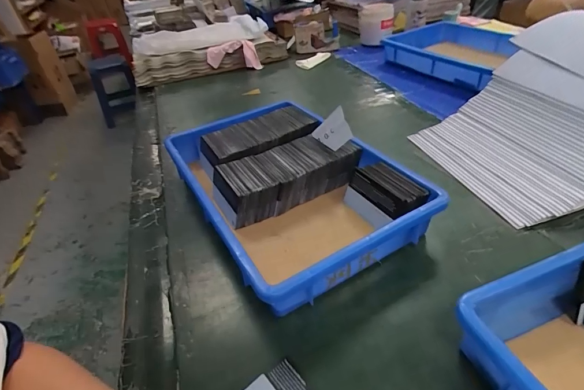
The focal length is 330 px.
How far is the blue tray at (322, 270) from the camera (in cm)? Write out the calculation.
Opposite edges: (256, 296), (443, 189)
Real size ~ 30.2 cm
Apparent size = sqrt((443 - 256)**2 + (296 - 189)**2) = 215 px
Depth = focal length * real size / apparent size = 330 * 30.2 / 215 = 46.4 cm
